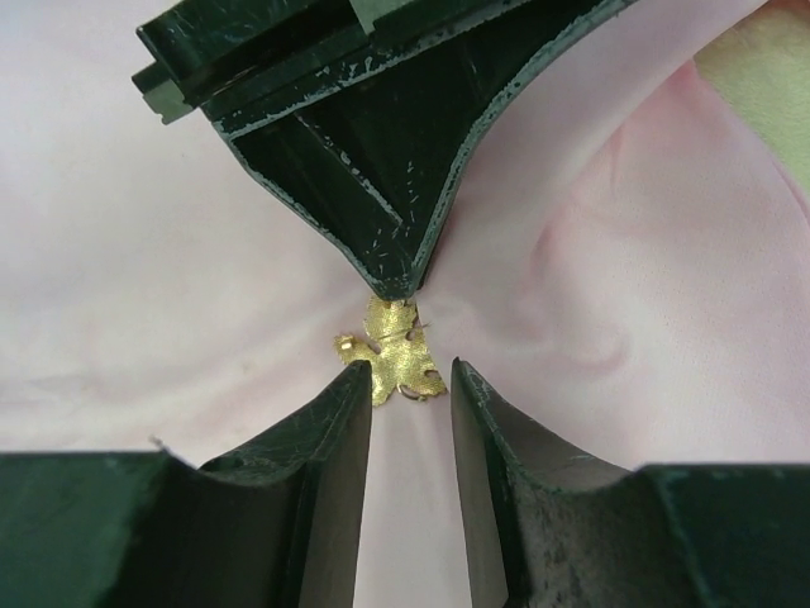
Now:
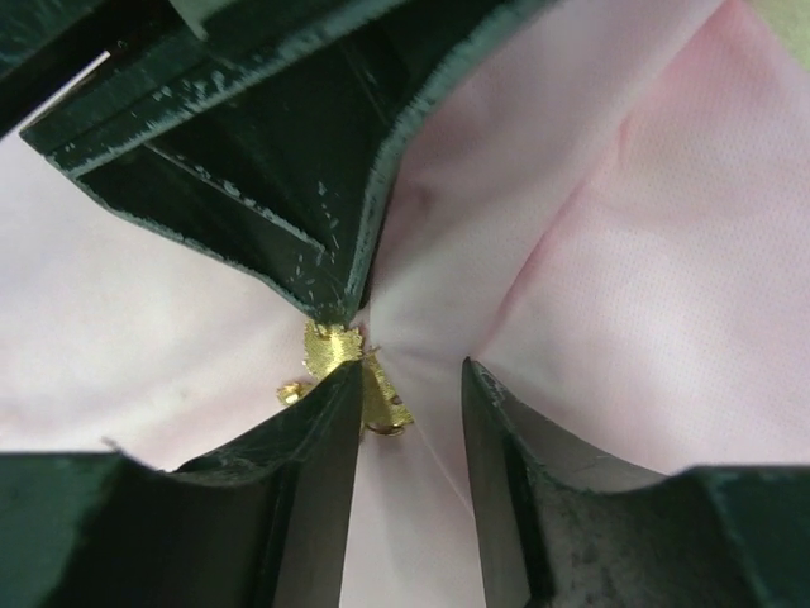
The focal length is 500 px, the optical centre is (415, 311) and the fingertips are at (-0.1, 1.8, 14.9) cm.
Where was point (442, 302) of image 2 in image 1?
[479, 286]
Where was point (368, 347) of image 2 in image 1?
[419, 323]
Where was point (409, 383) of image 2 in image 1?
[445, 357]
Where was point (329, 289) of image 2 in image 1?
[398, 263]
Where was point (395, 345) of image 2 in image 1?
[439, 322]
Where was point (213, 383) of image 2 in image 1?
[273, 355]
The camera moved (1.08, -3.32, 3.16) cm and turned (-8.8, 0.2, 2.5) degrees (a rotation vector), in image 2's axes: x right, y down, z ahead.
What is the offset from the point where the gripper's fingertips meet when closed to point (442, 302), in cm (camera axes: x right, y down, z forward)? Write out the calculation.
Match in image 1: (479, 286)
Lens distortion: small
Without the rotation = (479, 286) rotated by (8.8, -0.2, -2.5) degrees = (476, 205)
Disparity in y = 205 - 302 = -97 px
Pixels from centre = 205 - 311 = -106 px
Depth = (focal length · move down - pixels from centre · move ahead) / disparity = (500 · (-3.32) - (-106) · 3.16) / (-97) = (-1660 - (-334.96)) / (-97) = -1325.04 / (-97) = 13.7 cm
Right of the camera = (x - centre x) · depth / focal length = (442 - 415) · 13.7 / 500 = 0.7 cm
Down from the camera = (y - centre y) · depth / focal length = (302 - 311) · 13.7 / 500 = -0.2 cm
Offset = (right, down, depth) - fingertips = (0.7, -0.2, 13.7) - (-0.1, 1.8, 14.9) = (0.8, -2.0, -1.2) cm
Would closing now pinch that exact spot? no
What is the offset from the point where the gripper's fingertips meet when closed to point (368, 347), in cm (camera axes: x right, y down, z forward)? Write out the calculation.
Match in image 1: (419, 323)
Lens distortion: small
Without the rotation = (419, 323) rotated by (8.8, -0.2, -2.5) degrees = (416, 246)
Disparity in y = 246 - 347 = -101 px
Pixels from centre = 246 - 311 = -65 px
Depth = (focal length · move down - pixels from centre · move ahead) / disparity = (500 · (-3.32) - (-65) · 3.16) / (-101) = (-1660 - (-205.4)) / (-101) = -1454.6 / (-101) = 14.4 cm
Right of the camera = (x - centre x) · depth / focal length = (368 - 415) · 14.4 / 500 = -1.4 cm
Down from the camera = (y - centre y) · depth / focal length = (347 - 311) · 14.4 / 500 = 1.0 cm
Offset = (right, down, depth) - fingertips = (-1.4, 1.0, 14.4) - (-0.1, 1.8, 14.9) = (-1.3, -0.8, -0.5) cm
Would closing now pinch that exact spot? yes
